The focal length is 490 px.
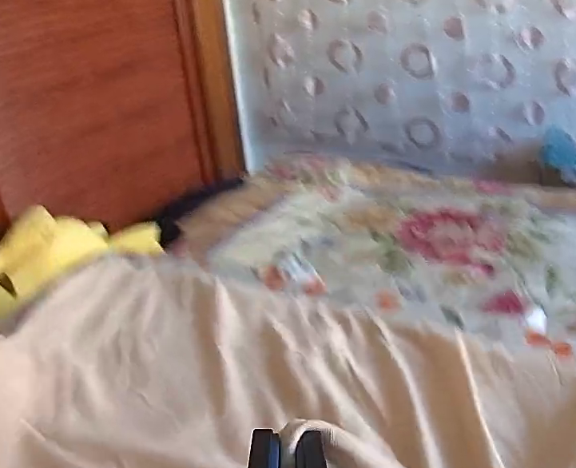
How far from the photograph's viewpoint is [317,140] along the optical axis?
2363mm

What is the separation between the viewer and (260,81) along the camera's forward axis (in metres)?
2.355

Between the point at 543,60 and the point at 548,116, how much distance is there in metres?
0.238

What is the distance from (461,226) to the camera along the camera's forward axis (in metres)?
1.179

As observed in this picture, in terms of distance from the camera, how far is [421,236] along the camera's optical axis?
1.143 metres

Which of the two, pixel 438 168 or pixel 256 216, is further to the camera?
pixel 438 168

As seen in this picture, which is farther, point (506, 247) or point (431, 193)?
point (431, 193)

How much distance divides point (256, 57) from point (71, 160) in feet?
4.923

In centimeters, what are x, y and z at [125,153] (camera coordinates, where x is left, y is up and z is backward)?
(39.5, 20.6, -115.8)

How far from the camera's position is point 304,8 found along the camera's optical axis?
208.6cm

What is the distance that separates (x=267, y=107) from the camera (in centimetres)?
240.4

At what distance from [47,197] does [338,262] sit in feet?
2.118

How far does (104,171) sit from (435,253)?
784mm

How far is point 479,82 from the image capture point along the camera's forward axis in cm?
189.5

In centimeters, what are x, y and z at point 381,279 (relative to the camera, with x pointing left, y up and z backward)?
(-19.2, -9.2, -99.9)

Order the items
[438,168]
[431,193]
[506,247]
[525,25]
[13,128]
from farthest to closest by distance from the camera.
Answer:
[438,168]
[525,25]
[431,193]
[506,247]
[13,128]

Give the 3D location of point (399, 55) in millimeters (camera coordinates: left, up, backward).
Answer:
(-471, 784, -2003)

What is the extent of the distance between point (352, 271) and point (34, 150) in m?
0.716

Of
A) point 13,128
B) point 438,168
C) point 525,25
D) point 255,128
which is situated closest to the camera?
point 13,128

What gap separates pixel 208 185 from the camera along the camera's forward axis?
147.2cm

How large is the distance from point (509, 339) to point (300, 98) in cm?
175.2

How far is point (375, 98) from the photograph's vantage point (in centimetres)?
214.2

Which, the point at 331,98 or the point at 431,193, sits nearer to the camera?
the point at 431,193
